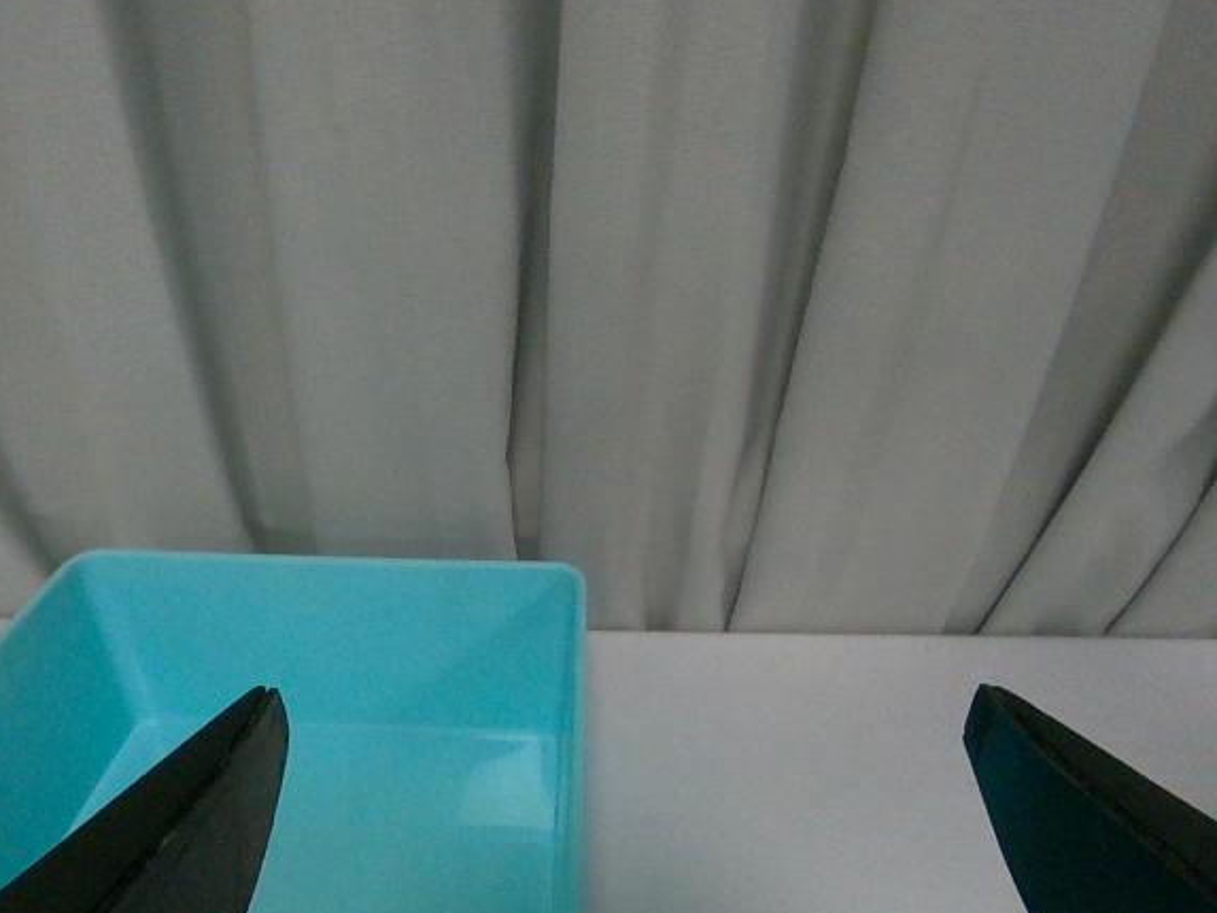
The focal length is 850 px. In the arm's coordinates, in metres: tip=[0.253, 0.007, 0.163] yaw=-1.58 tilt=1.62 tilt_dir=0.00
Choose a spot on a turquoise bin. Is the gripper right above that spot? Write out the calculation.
Turquoise bin: pixel (421, 884)
Where the gripper would land: below the image
Error right in the image ≈ -0.054 m
Error up in the image ≈ 0.169 m
Image right, in the arm's axes = (cos(yaw), sin(yaw)) = (cos(-1.58), sin(-1.58)) = (-0.009, -1.000)
Image up, in the arm's axes = (-sin(yaw), cos(yaw)) = (1.000, -0.009)
Move = error right · image right + error up · image up = -0.054 · (-0.009, -1.000) + 0.169 · (1.000, -0.009) = (0.169, 0.052) m
Goal = tip + move = (0.253, 0.007) + (0.169, 0.052) = (0.422, 0.059) m
Length of the move = √(0.169² + 0.052²) = 0.177 m
Lined up (within 0.02 m)? 0.177 ≥ 0.02, so no
